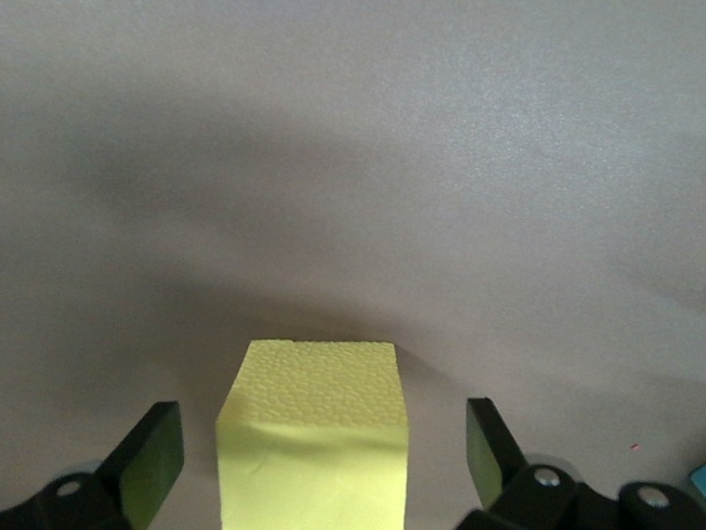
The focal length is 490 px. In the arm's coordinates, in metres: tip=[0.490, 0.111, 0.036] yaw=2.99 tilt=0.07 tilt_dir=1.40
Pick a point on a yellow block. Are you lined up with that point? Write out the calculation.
Yellow block: pixel (311, 429)
Where the gripper would land: (325, 407)
Gap right in the picture ~ -0.003 m
Gap up in the picture ~ 0.003 m
Picture right, in the arm's axes = (cos(yaw), sin(yaw)) = (cos(2.99), sin(2.99)) = (-0.989, 0.151)
Picture up, in the arm's axes = (-sin(yaw), cos(yaw)) = (-0.151, -0.989)
Move = gap right * picture right + gap up * picture up = -0.003 * (-0.989, 0.151) + 0.003 * (-0.151, -0.989) = (0.003, -0.003) m
New position = tip + move = (0.490, 0.111) + (0.003, -0.003) = (0.493, 0.108) m
Distance to move = sqrt(0.003**2 + (-0.003)**2) = 0.004 m
Lined up (within 0.02 m)? 0.004 < 0.02, so yes
